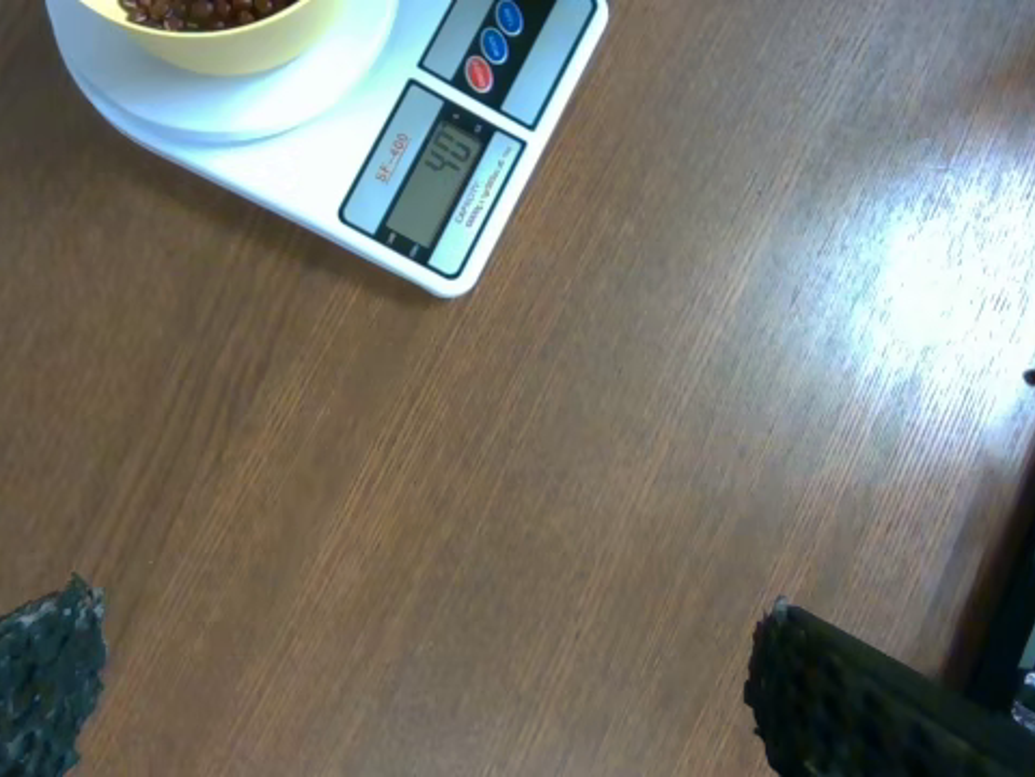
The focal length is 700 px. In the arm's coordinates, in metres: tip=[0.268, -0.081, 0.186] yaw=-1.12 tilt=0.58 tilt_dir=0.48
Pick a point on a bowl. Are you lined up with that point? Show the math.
Bowl: pixel (244, 50)
Where the gripper would land: (442, 528)
Error right in the picture ≈ -0.070 m
Error up in the picture ≈ 0.167 m
Picture right, in the arm's axes = (cos(yaw), sin(yaw)) = (cos(-1.12), sin(-1.12)) = (0.436, -0.900)
Picture up, in the arm's axes = (-sin(yaw), cos(yaw)) = (0.900, 0.436)
Move = error right * picture right + error up * picture up = -0.070 * (0.436, -0.900) + 0.167 * (0.900, 0.436) = (0.120, 0.136) m
Target = tip + move = (0.268, -0.081) + (0.120, 0.136) = (0.388, 0.055) m
Distance to move = sqrt(0.120^2 + 0.136^2) = 0.181 m
Lined up (within 0.02 m)? 0.181 >= 0.02, so no
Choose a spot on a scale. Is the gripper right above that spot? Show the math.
Scale: pixel (382, 139)
Where the gripper would land: (442, 528)
Error right in the picture ≈ -0.026 m
Error up in the picture ≈ 0.159 m
Picture right, in the arm's axes = (cos(yaw), sin(yaw)) = (cos(-1.12), sin(-1.12)) = (0.436, -0.900)
Picture up, in the arm's axes = (-sin(yaw), cos(yaw)) = (0.900, 0.436)
Move = error right * picture right + error up * picture up = -0.026 * (0.436, -0.900) + 0.159 * (0.900, 0.436) = (0.132, 0.093) m
Target = tip + move = (0.268, -0.081) + (0.132, 0.093) = (0.400, 0.012) m
Distance to move = sqrt(0.132^2 + 0.093^2) = 0.161 m
Lined up (within 0.02 m)? 0.161 >= 0.02, so no
